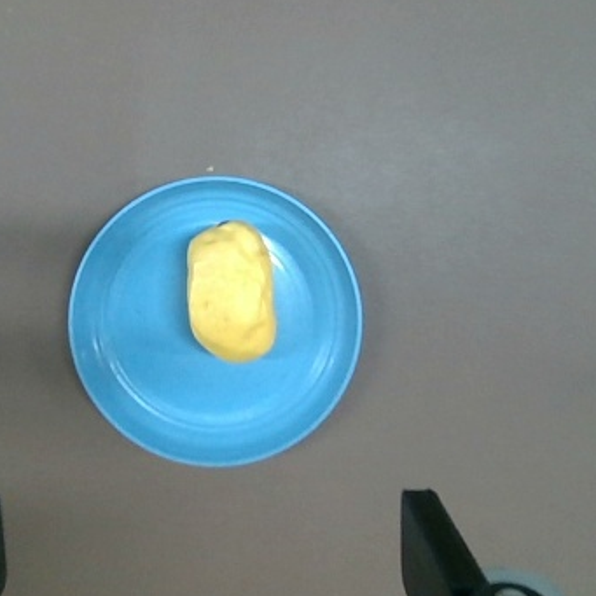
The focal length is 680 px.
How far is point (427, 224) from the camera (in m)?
0.468
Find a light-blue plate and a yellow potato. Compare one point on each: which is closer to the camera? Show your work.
Light-blue plate: pixel (194, 408), depth ≈ 46.9 cm
Yellow potato: pixel (233, 320), depth ≈ 42.5 cm
Depths: 42.5 < 46.9
Closer: yellow potato
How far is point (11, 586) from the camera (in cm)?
48.7
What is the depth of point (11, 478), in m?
0.480
